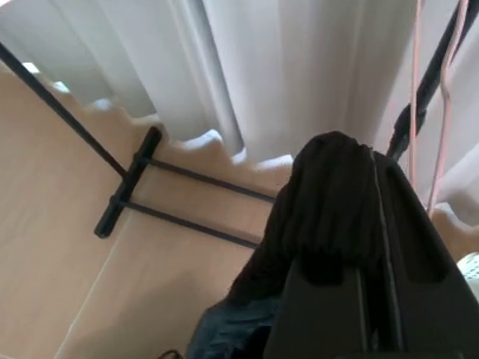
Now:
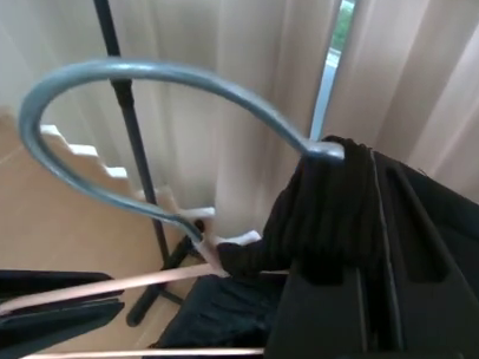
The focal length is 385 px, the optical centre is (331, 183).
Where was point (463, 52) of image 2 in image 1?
out of view
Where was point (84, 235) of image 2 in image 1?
[44, 159]
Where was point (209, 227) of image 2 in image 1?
[167, 133]
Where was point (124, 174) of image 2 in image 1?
[69, 86]
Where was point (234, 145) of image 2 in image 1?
[138, 37]
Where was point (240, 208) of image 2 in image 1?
[183, 108]
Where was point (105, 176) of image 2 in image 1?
[54, 96]
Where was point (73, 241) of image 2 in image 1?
[35, 166]
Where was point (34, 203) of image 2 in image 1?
out of view
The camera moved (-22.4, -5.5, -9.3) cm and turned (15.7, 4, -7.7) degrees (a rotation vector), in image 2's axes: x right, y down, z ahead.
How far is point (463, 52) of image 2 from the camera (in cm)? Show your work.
In image 1: out of view, so can't triangulate
Depth by eye: about 59.9 cm
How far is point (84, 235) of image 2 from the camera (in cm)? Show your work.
In image 1: (44, 159)
Lens distortion: small
With the camera's turn undone = (44, 159) rotated by (-15.7, -4, 7.7) degrees = (-3, 224)
Parallax in x = -3 - 84 = -87 px
Pixels from centre = -3 - 331 = -334 px
Depth = (focal length * move right - pixels from centre * move ahead) / parallax = (385 * (-22.4) - (-334) * (-9.3)) / (-87) = (-8624 - 3106.2) / (-87) = -11730.2 / (-87) = 134.8 cm
